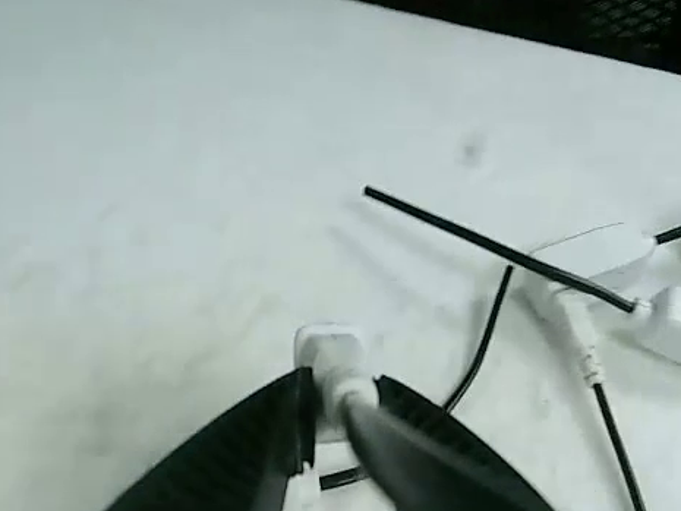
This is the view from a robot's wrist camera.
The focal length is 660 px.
Q1. I want the one farther from the camera, the desk @ <68, 161> or pixel <252, 46>.
[A] pixel <252, 46> [B] the desk @ <68, 161>
A1. [A]

Q2. Give me the depth of pixel <382, 38>.
[A] 43.1 centimetres [B] 78.8 centimetres
A2. [A]

Q3. Now find how far pixel <631, 254> is from the desk @ <68, 161>.
[A] 28.7 centimetres [B] 8.5 centimetres [C] 4.6 centimetres [D] 15.6 centimetres
A3. [A]

Q4. Tell me how far into the scene pixel <35, 352> sits, measured from the camera.
[A] 28.2 centimetres [B] 15.3 centimetres [C] 51.8 centimetres
A4. [A]

Q5. Does the camera see pixel <276, 9> at a greater distance than pixel <631, 254>?
[A] Yes [B] No
A5. [A]

Q6. Pixel <78, 198> or pixel <382, 68>: which one is nearer the camera?
[A] pixel <382, 68> [B] pixel <78, 198>
A6. [B]

Q7. Can you measure pixel <35, 352> to pixel <252, 46>?
[A] 11.0 centimetres [B] 5.1 centimetres [C] 24.0 centimetres
A7. [C]

